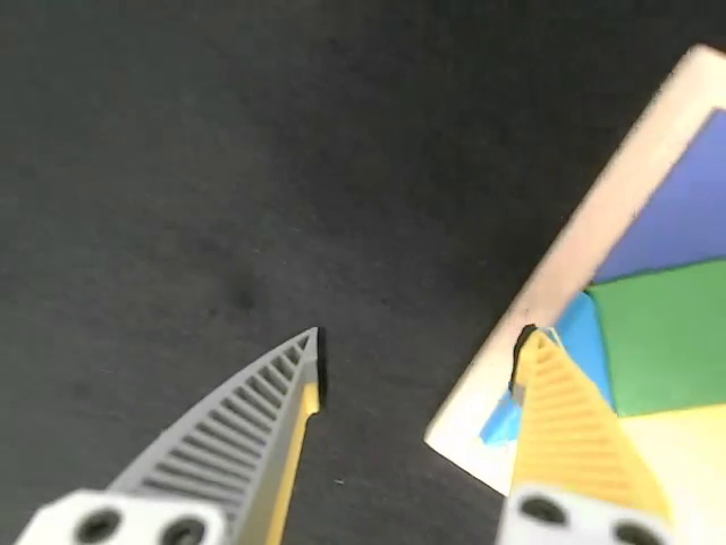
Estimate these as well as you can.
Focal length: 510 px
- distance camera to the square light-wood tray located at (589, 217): 128 millimeters.
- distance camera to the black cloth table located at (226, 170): 154 millimeters.
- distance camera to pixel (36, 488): 198 millimeters.
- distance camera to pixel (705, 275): 122 millimeters.
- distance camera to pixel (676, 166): 120 millimeters.
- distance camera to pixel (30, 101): 170 millimeters.
